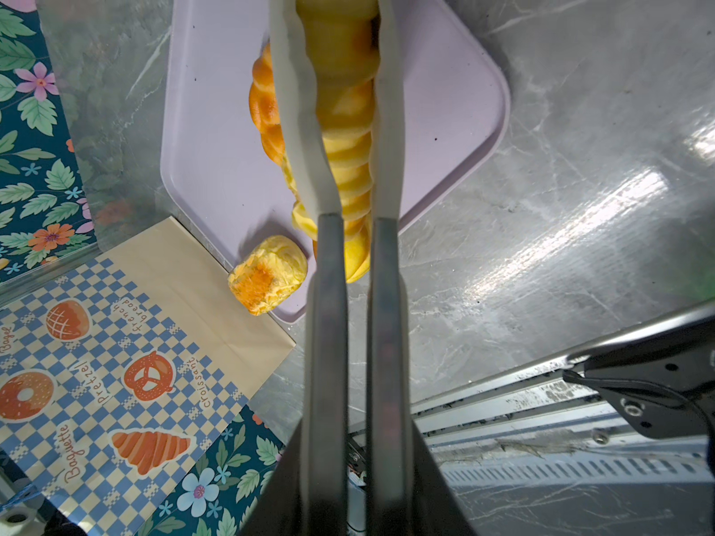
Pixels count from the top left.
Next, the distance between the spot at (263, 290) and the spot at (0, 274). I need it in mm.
781 mm
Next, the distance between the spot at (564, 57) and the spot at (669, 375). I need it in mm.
192 mm
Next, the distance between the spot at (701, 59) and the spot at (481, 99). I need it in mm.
93 mm
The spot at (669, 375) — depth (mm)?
191 mm
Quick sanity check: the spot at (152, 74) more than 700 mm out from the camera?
No
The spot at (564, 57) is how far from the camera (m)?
0.156 m
